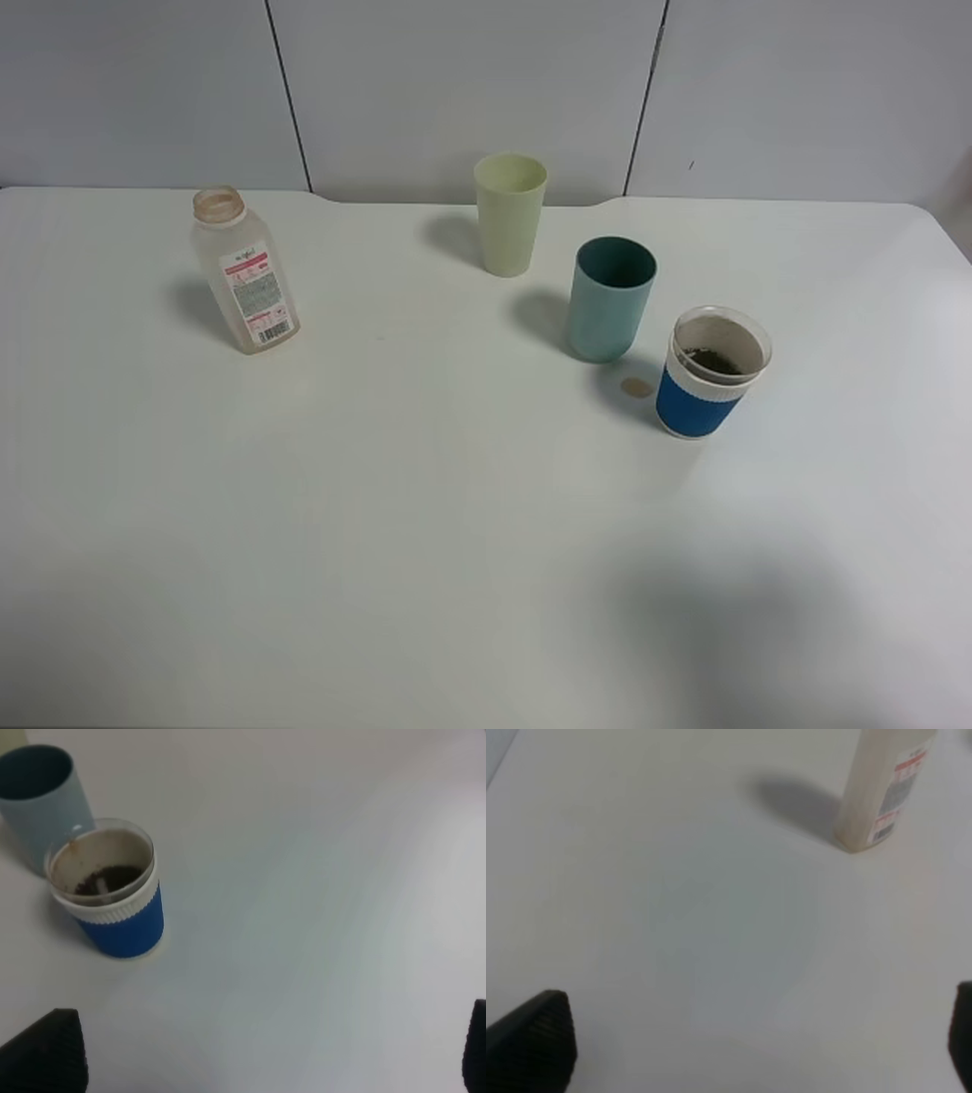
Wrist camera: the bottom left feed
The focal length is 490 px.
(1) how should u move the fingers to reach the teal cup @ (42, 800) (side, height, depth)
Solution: Head 17.1 cm left, 1.9 cm up and 29.5 cm forward.
